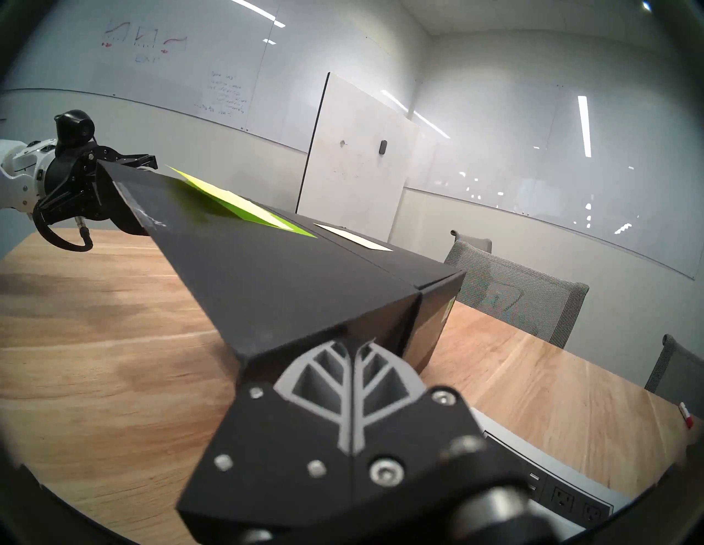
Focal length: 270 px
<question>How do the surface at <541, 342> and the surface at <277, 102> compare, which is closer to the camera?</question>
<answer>The surface at <541, 342>.</answer>
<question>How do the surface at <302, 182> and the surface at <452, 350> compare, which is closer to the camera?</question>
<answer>The surface at <452, 350>.</answer>
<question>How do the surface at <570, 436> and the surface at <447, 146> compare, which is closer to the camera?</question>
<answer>The surface at <570, 436>.</answer>
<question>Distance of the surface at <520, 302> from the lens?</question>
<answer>30.4 inches.</answer>
